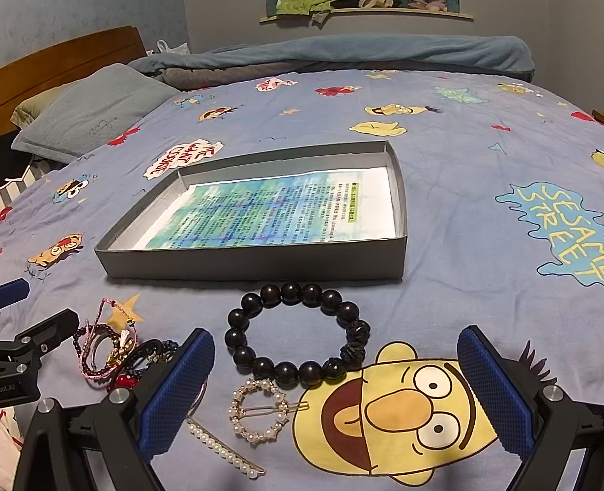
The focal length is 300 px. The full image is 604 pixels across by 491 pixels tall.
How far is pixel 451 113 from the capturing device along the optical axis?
50.9 cm

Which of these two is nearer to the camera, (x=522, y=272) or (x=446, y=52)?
(x=522, y=272)

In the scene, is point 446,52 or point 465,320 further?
point 446,52

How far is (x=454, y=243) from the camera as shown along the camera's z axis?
0.736 ft

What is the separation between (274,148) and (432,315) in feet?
1.229

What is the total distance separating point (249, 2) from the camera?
1780 millimetres

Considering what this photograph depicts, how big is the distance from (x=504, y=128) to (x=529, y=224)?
0.313 m

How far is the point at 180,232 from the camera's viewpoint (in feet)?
1.042

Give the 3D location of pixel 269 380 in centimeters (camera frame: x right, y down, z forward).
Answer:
(-2.2, 8.2, 17.2)

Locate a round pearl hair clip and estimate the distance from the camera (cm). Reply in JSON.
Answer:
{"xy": [261, 410], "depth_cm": 16.0}

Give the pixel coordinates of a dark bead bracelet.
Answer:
[244,314]

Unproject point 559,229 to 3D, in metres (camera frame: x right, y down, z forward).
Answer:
(0.246, -0.016, 0.213)

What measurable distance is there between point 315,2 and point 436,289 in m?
2.344

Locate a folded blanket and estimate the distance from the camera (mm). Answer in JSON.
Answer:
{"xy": [337, 54], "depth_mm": 1035}

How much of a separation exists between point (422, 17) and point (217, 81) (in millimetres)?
1649

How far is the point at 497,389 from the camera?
6.8cm

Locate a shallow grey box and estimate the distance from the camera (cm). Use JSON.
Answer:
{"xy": [258, 265], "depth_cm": 21.9}

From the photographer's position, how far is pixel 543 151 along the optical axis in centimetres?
34.2

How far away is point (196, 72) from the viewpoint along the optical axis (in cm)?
115.2

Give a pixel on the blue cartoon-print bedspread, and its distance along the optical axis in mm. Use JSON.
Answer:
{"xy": [484, 270], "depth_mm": 197}

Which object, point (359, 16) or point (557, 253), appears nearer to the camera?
point (557, 253)

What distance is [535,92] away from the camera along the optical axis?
65.7 centimetres

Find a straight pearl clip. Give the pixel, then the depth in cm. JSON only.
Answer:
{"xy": [224, 449], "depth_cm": 14.7}
